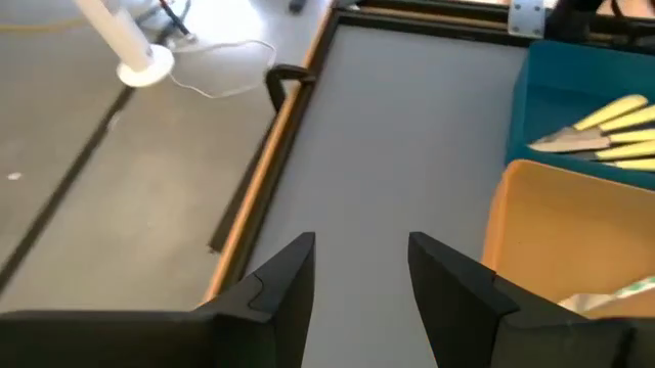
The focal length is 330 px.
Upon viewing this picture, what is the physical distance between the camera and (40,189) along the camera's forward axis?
147.7 cm

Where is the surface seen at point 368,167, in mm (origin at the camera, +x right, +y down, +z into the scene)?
(51, -27, 443)

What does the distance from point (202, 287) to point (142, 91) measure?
1107 millimetres

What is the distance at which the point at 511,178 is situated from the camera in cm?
36.8

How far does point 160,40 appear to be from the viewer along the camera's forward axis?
1.863 meters

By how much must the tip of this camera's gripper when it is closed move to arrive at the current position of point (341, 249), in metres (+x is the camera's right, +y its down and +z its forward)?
(0.003, 0.056, 0.286)

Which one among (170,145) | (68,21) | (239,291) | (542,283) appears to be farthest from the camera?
(68,21)

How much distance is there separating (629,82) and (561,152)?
135mm

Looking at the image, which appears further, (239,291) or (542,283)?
(542,283)

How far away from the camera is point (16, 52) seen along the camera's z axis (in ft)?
6.304

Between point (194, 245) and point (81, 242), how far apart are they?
48.9 cm

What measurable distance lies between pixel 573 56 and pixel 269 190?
0.442m

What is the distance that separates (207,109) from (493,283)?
5.588 ft

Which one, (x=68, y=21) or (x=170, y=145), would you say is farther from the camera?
(x=68, y=21)

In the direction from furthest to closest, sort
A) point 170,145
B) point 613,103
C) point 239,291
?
point 170,145
point 613,103
point 239,291

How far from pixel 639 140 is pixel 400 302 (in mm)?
374

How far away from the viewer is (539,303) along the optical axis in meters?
0.062

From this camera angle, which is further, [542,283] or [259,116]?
[259,116]

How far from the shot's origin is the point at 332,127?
478mm

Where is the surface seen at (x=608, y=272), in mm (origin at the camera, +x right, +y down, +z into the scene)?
(304, 93, 359)

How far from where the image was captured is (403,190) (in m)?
0.424

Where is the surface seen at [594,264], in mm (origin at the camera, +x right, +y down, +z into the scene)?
(292, 85, 364)

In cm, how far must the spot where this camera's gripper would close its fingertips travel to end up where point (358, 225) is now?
30.1

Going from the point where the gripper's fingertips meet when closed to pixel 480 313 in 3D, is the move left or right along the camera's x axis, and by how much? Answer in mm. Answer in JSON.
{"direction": "right", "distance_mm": 19}

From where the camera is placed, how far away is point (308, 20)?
6.083 feet

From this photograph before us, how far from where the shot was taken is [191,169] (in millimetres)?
1451

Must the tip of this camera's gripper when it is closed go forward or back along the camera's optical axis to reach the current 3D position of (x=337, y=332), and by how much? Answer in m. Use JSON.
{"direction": "forward", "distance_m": 0.246}
